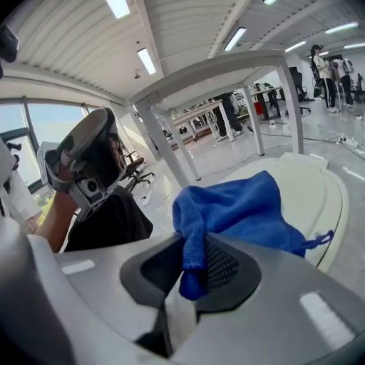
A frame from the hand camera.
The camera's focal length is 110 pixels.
Find the real distance, not the image one, between pixel (x=134, y=143) and pixel (x=210, y=176). Around 317.4 centimetres.
depth from camera for pixel (x=257, y=135) Pixel (x=257, y=135) sits about 81.2 centimetres away.
Say how far pixel (x=257, y=135) is from pixel (x=125, y=136). Just about 362.4 centimetres.
Hey, which is nearer the camera, pixel (x=164, y=146) or pixel (x=134, y=143)? Should be pixel (x=164, y=146).
